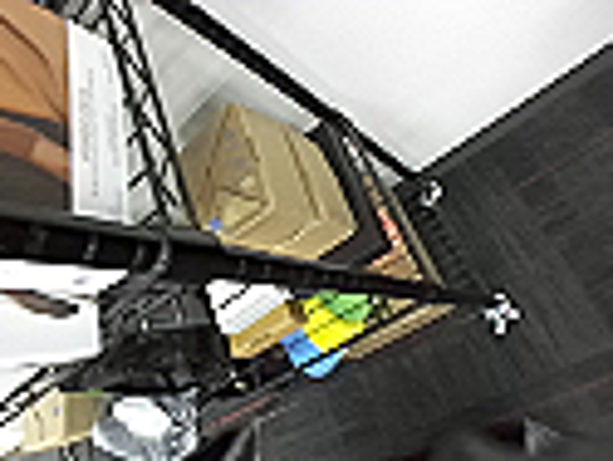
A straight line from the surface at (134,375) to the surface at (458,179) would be 0.941 m long.
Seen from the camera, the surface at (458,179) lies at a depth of 1.187 m.
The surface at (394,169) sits 1.091 m from the camera.
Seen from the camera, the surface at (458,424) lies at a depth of 1.071 m.
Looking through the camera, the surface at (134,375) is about 0.658 m away.
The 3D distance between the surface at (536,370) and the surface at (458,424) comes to 0.241 m.
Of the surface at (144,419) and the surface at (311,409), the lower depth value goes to the surface at (144,419).
